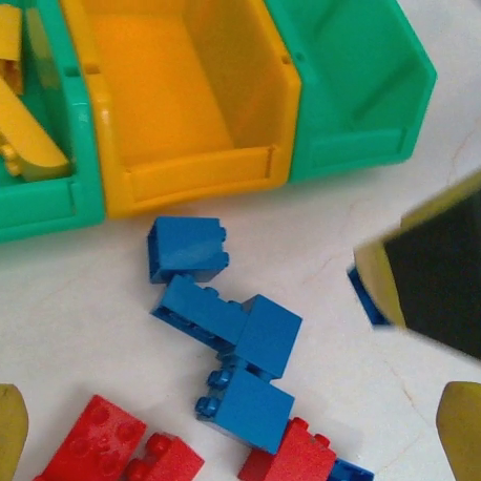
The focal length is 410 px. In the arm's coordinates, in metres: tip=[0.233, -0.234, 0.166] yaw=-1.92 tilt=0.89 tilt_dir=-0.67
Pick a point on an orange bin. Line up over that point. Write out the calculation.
Orange bin: at (192, 79)
Where the gripper would land: (135, 412)
Error right in the image: about 0.026 m
Error up in the image: about 0.234 m
Image right, in the arm's axes = (cos(yaw), sin(yaw)) = (cos(-1.92), sin(-1.92)) = (-0.342, -0.940)
Image up, in the arm's axes = (-sin(yaw), cos(yaw)) = (0.940, -0.342)
Move = error right * image right + error up * image up = 0.026 * (-0.342, -0.940) + 0.234 * (0.940, -0.342) = (0.211, -0.104) m
Target = tip + move = (0.233, -0.234) + (0.211, -0.104) = (0.444, -0.338) m
Distance to move = sqrt(0.211^2 + (-0.104)^2) = 0.235 m
Lined up before moving (within 0.02 m)? 0.235 >= 0.02, so no
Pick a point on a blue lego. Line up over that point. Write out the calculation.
Blue lego: at (185, 246)
Where the gripper would land: (135, 412)
Error right in the image: about 0.019 m
Error up in the image: about 0.087 m
Image right, in the arm's axes = (cos(yaw), sin(yaw)) = (cos(-1.92), sin(-1.92)) = (-0.342, -0.940)
Image up, in the arm's axes = (-sin(yaw), cos(yaw)) = (0.940, -0.342)
Move = error right * image right + error up * image up = 0.019 * (-0.342, -0.940) + 0.087 * (0.940, -0.342) = (0.075, -0.048) m
Target = tip + move = (0.233, -0.234) + (0.075, -0.048) = (0.308, -0.282) m
Distance to move = sqrt(0.075^2 + (-0.048)^2) = 0.089 m
Lined up before moving (within 0.02 m)? 0.089 >= 0.02, so no
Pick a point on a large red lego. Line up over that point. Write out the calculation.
Large red lego: at (290, 477)
Where the gripper would land: (135, 412)
Error right in the image: about 0.080 m
Error up in the image: about -0.033 m
Image right, in the arm's axes = (cos(yaw), sin(yaw)) = (cos(-1.92), sin(-1.92)) = (-0.342, -0.940)
Image up, in the arm's axes = (-sin(yaw), cos(yaw)) = (0.940, -0.342)
Move = error right * image right + error up * image up = 0.080 * (-0.342, -0.940) + (-0.033) * (0.940, -0.342) = (-0.058, -0.064) m
Target = tip + move = (0.233, -0.234) + (-0.058, -0.064) = (0.175, -0.298) m
Distance to move = sqrt((-0.058)^2 + (-0.064)^2) = 0.086 m
Lined up before moving (within 0.02 m)? 0.086 >= 0.02, so no
